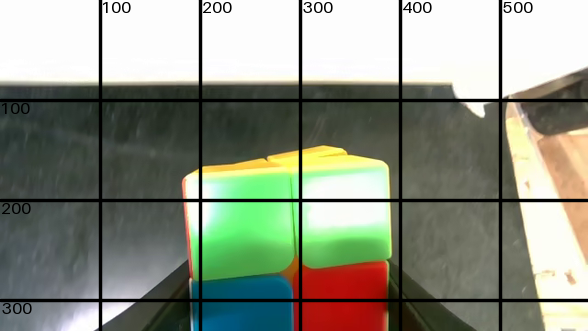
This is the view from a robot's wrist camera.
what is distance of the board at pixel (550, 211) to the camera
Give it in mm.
326

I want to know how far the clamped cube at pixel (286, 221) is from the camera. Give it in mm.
76

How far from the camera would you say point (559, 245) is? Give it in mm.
322

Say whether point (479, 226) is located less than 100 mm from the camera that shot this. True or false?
False

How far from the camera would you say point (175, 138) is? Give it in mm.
240

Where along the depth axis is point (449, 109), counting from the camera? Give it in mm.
313

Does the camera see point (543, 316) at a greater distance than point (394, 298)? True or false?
True

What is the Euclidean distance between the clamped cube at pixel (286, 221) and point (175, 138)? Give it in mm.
192

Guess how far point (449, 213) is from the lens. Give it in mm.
294

